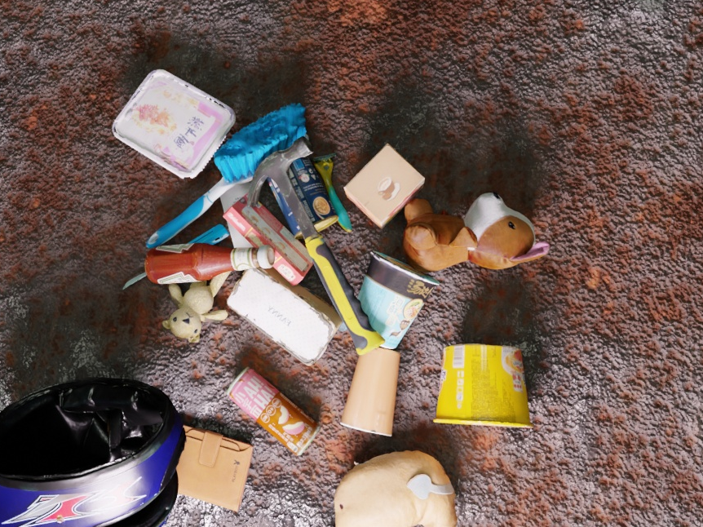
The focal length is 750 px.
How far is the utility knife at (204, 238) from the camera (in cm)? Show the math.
Edge pixels: (124, 289), (226, 228)
Actual size parallel to the image plane: about 19.1 cm
Size in the image = sqrt((226 - 124)^2 + (289 - 228)^2) = 119 px
Depth = focal length * actual size / size in the image = 750 * 19.1 / 119 = 120.4 cm
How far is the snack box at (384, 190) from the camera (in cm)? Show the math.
Edge pixels: (406, 160), (359, 209)
Actual size parallel to the image plane: about 10.3 cm
Size in the image = sqrt((406 - 359)^2 + (209 - 160)^2) = 68 px
Depth = focal length * actual size / size in the image = 750 * 10.3 / 68 = 113.6 cm
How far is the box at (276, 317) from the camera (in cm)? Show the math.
Edge pixels: (238, 280), (329, 343)
Actual size parallel to the image plane: about 16.9 cm
Size in the image = sqrt((329 - 238)^2 + (343 - 280)^2) = 111 px
Depth = focal length * actual size / size in the image = 750 * 16.9 / 111 = 114.2 cm
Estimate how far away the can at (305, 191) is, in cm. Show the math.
Edge pixels: (294, 160), (326, 228)
Actual size parallel to the image plane: about 11.7 cm
Size in the image = sqrt((326 - 294)^2 + (228 - 160)^2) = 75 px
Depth = focal length * actual size / size in the image = 750 * 11.7 / 75 = 117.0 cm
